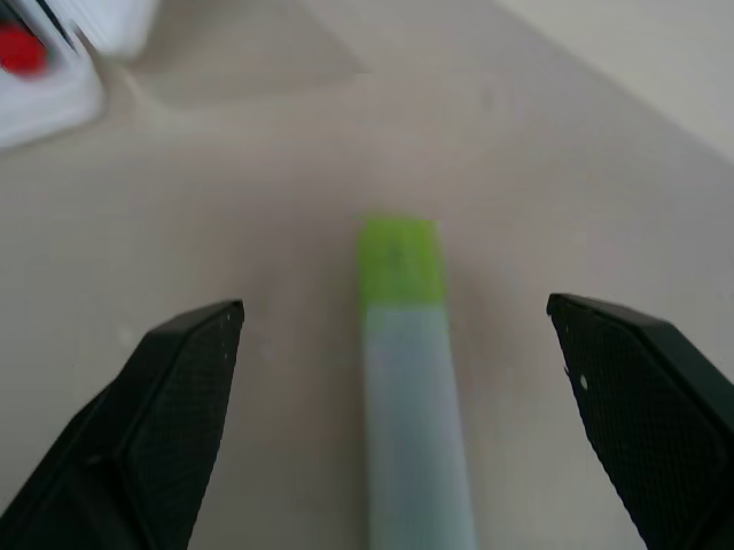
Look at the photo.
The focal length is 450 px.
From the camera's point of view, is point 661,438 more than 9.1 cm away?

No.

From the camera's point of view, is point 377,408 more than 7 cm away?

Yes.

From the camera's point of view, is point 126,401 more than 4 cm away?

Yes.

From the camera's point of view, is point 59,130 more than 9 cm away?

Yes.

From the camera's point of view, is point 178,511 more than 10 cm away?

No.

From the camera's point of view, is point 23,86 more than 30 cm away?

No.

